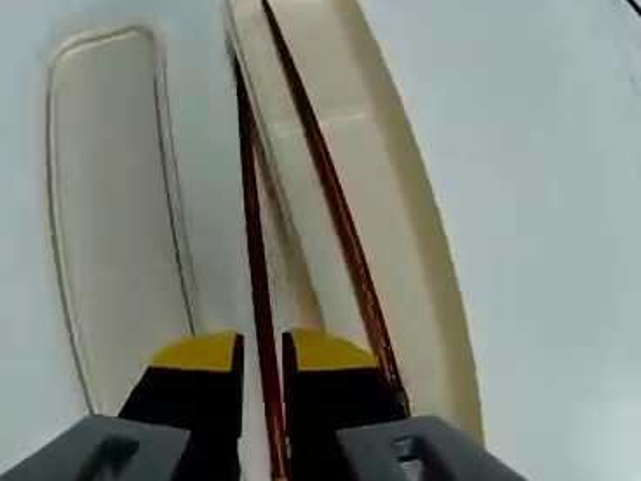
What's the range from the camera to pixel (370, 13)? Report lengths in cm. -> It's roughly 15.0 cm from the lens.
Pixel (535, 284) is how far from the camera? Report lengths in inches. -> Maybe 6.3 in.
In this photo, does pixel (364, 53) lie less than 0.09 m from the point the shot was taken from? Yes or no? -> No
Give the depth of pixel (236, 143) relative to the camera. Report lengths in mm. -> Roughly 135 mm from the viewpoint.
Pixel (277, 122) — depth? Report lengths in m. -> 0.133 m, roughly.
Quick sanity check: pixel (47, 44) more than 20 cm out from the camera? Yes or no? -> No
